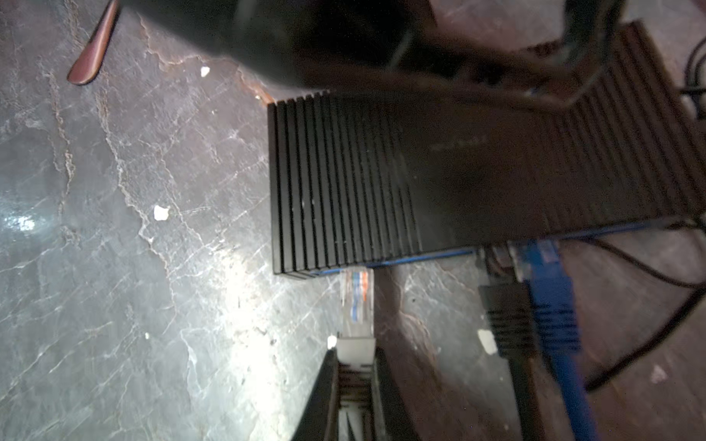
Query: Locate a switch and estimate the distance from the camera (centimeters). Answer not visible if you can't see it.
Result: (385, 172), 9.3 cm
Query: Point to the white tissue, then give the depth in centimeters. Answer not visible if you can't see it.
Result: not visible
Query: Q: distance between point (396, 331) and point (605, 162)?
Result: Straight line: 9.1 cm.
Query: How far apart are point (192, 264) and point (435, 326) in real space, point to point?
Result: 11.2 cm or so.
